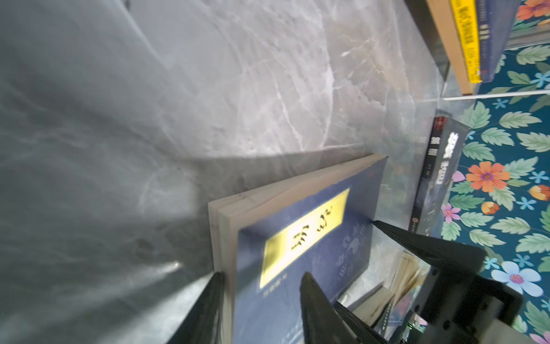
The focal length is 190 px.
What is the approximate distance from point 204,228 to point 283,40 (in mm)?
101

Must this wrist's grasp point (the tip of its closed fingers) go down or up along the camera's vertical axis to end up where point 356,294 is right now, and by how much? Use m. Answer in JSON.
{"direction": "down", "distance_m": 0.096}

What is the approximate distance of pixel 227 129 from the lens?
0.093 meters

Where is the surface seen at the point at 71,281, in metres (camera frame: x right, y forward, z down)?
(-0.065, 0.065, 0.034)

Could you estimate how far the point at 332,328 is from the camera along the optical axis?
6.0cm

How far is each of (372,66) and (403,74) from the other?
7.5cm

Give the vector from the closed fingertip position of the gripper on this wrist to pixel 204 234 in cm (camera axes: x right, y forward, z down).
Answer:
(-2.9, 0.0, -2.3)

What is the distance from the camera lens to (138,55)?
6.7 cm

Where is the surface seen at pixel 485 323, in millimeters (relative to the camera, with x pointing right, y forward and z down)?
(166, 144, 104)

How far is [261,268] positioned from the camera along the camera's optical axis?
0.109 meters

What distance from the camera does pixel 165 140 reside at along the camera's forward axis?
0.077 meters

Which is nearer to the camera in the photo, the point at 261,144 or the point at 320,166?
the point at 261,144

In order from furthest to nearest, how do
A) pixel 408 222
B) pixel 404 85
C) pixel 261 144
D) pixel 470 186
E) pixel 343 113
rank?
pixel 470 186 → pixel 408 222 → pixel 404 85 → pixel 343 113 → pixel 261 144

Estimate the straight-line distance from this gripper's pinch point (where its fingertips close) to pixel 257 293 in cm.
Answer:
2.1

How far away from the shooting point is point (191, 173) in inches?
3.38

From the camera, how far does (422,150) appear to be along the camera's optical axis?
0.318 m

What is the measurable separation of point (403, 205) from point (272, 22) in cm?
33.2

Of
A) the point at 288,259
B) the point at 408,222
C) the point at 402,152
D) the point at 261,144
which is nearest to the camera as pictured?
the point at 261,144

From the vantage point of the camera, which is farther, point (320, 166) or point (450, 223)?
point (450, 223)

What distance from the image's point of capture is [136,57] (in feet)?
0.218

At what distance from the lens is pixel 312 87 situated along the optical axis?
12.4 centimetres

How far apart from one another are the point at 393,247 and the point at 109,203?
0.383 meters

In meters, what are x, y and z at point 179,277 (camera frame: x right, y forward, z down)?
(-0.039, 0.090, 0.045)

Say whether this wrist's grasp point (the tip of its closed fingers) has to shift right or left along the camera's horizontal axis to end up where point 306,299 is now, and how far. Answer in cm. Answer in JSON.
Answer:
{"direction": "right", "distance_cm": 1.8}

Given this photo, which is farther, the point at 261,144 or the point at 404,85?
the point at 404,85

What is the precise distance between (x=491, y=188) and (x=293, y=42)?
0.842 m

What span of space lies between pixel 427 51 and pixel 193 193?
323mm
